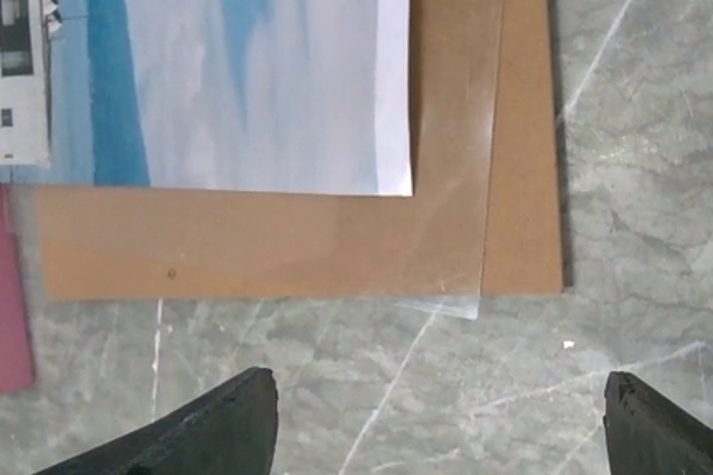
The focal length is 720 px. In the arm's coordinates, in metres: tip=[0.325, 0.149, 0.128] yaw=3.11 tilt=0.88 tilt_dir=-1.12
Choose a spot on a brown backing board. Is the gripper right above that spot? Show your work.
Brown backing board: at (332, 244)
Going straight down, the gripper lands at: (612, 313)
Offset right in the image ≈ -0.118 m
Offset up in the image ≈ 0.021 m
Image right, in the arm's axes = (cos(yaw), sin(yaw)) = (cos(3.11), sin(3.11)) = (-1.000, 0.032)
Image up, in the arm's axes = (-sin(yaw), cos(yaw)) = (-0.032, -1.000)
Move = offset right × image right + offset up × image up = -0.118 × (-1.000, 0.032) + 0.021 × (-0.032, -1.000) = (0.117, -0.025) m
Target = tip + move = (0.325, 0.149) + (0.117, -0.025) = (0.442, 0.124) m
Length of the move = √(0.117² + (-0.025)²) = 0.120 m
Lined up (within 0.02 m)? 0.120 ≥ 0.02, so no
